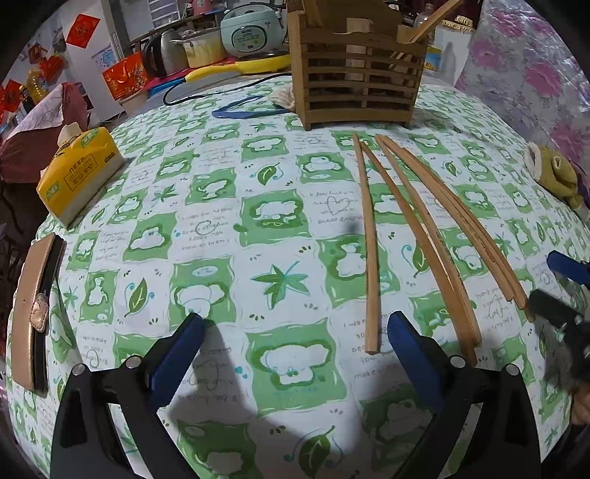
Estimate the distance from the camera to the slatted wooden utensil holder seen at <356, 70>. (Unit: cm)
~17.1 cm
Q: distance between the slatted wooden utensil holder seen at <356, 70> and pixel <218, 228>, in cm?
~20.5 cm
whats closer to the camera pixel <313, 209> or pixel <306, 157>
Pixel <313, 209>
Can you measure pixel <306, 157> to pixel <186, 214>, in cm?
~11.3 cm
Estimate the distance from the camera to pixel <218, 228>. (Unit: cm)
~15.0 cm
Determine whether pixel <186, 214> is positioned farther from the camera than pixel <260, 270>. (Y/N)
Y
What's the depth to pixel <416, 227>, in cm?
~14.4 cm
